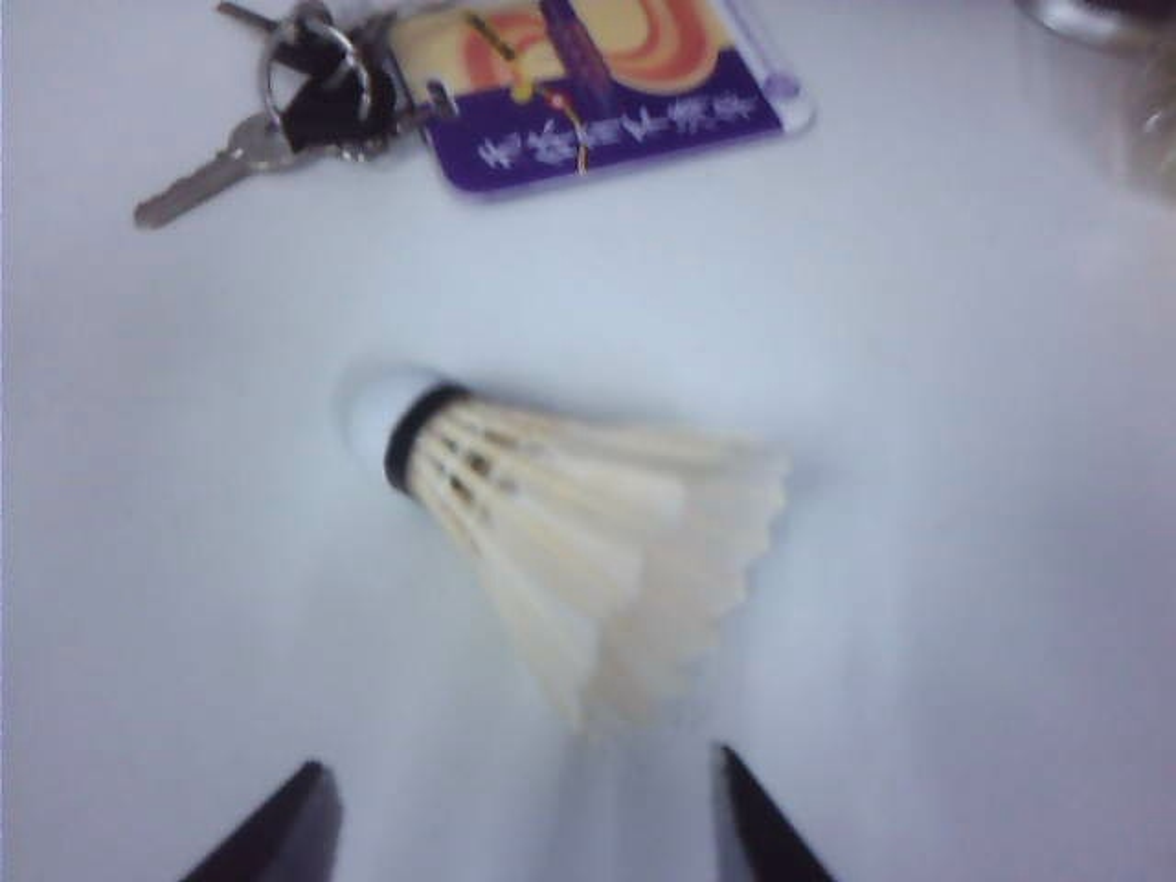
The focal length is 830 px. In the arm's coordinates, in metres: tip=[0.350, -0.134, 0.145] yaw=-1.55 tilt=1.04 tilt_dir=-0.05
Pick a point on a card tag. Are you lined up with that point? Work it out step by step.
Card tag: at (554, 83)
Spot straight below the gripper: (501, 835)
Gap right in the picture ≈ -0.001 m
Gap up in the picture ≈ 0.189 m
Picture right, in the arm's axes = (cos(yaw), sin(yaw)) = (cos(-1.55), sin(-1.55)) = (0.021, -1.000)
Picture up, in the arm's axes = (-sin(yaw), cos(yaw)) = (1.000, 0.021)
Move = gap right × picture right + gap up × picture up = -0.001 × (0.021, -1.000) + 0.189 × (1.000, 0.021) = (0.189, 0.005) m
Goal = tip + move = (0.350, -0.134) + (0.189, 0.005) = (0.539, -0.129) m
Length of the move = √(0.189² + 0.005²) = 0.189 m
Lined up (within 0.02 m)? 0.189 ≥ 0.02, so no
